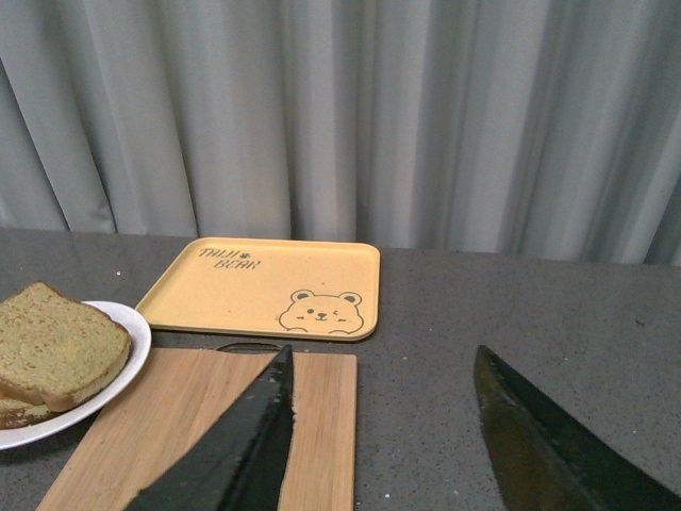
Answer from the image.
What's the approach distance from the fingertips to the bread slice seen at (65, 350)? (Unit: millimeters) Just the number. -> 231
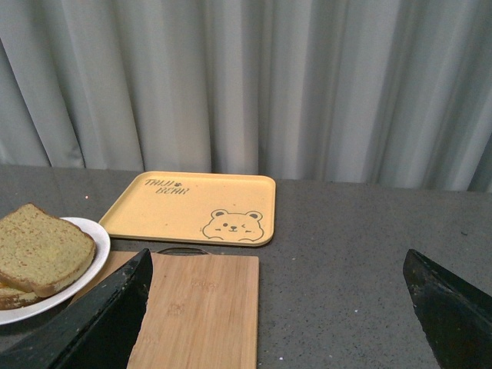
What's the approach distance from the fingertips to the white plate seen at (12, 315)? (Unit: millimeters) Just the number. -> 161
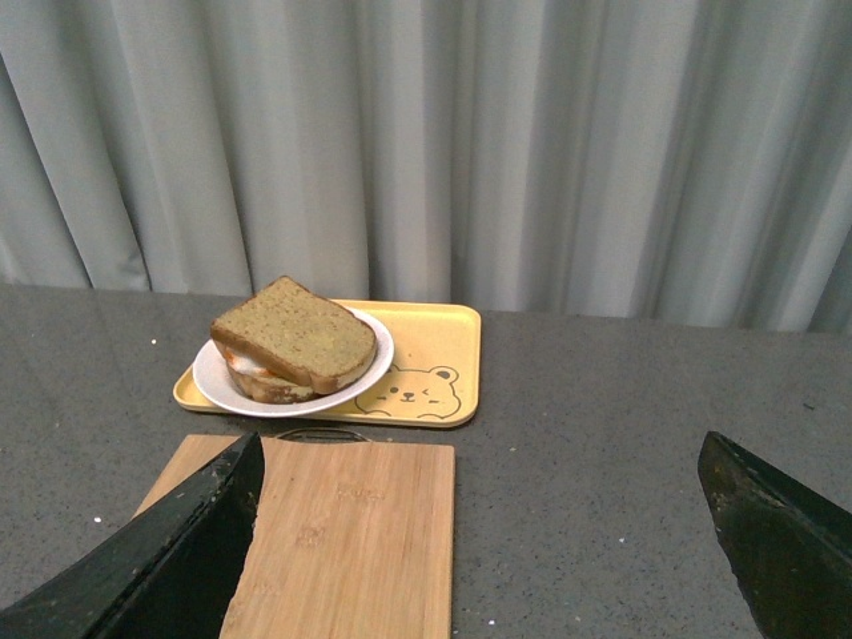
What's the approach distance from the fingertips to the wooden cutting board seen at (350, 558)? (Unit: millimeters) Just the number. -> 161
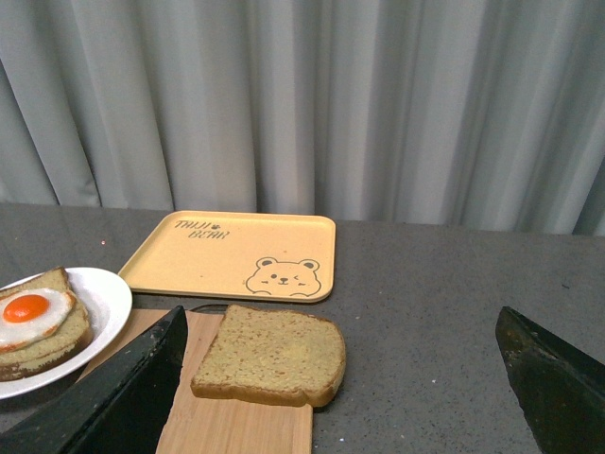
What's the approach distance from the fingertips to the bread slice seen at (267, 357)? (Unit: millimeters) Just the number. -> 195
